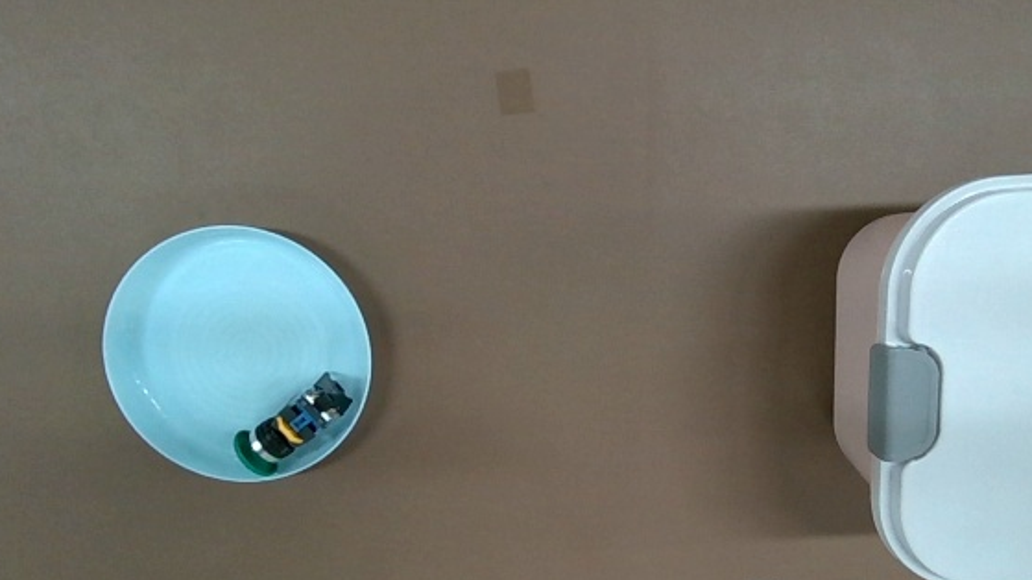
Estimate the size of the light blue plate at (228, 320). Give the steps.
Real size ~ 18.7 cm
Opposite edges: (104, 353), (370, 353)
Apparent size = 370 - 104 = 266 px
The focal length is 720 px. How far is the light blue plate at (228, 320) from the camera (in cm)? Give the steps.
Depth = focal length * real size / apparent size = 720 * 18.7 / 266 = 50.6 cm
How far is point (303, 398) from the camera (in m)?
0.49
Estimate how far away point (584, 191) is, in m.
0.51
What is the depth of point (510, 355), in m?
0.53
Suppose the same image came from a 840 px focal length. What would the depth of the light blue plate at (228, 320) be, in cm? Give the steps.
Depth = focal length * real size / apparent size = 840 * 18.7 / 266 = 59.1 cm
